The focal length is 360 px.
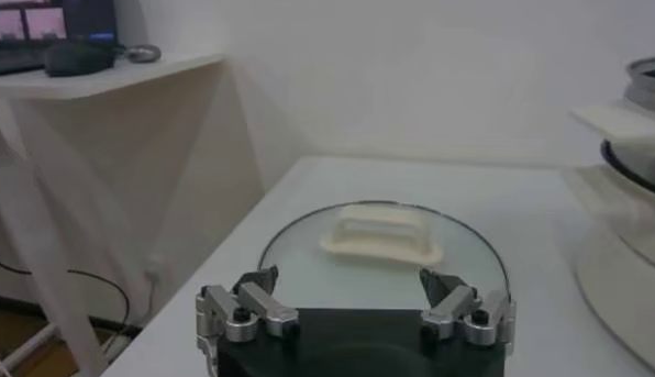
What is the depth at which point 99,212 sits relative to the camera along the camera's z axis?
1019 millimetres

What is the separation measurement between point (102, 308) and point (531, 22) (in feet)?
4.650

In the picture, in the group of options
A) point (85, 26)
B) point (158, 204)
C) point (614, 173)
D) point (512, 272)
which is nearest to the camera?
point (614, 173)

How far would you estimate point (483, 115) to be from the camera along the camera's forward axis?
2.066 ft

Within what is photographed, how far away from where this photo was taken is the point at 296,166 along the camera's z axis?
2.317ft

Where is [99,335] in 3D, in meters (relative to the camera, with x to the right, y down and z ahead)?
(-0.781, 0.504, 1.245)

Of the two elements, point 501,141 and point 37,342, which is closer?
point 501,141

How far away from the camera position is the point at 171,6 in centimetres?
71.2

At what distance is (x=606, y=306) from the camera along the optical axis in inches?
12.21

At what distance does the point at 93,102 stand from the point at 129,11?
245 mm

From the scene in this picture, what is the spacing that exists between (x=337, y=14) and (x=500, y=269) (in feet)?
1.609

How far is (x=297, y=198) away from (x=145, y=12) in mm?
509

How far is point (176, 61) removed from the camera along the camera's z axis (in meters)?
0.623

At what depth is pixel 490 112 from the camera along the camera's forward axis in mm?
625

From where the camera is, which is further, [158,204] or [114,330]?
[114,330]

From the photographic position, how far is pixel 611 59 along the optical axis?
0.544m

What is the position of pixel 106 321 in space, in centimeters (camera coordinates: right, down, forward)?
(-75.3, 45.2, 123.6)

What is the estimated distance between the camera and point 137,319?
3.896ft

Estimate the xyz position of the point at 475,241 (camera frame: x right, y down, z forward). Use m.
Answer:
(0.185, 0.066, 0.448)

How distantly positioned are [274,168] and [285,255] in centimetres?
37.6

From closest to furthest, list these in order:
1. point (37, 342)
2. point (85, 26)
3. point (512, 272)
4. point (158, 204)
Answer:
point (512, 272)
point (85, 26)
point (158, 204)
point (37, 342)

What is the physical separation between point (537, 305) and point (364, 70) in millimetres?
472

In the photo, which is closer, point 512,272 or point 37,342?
point 512,272
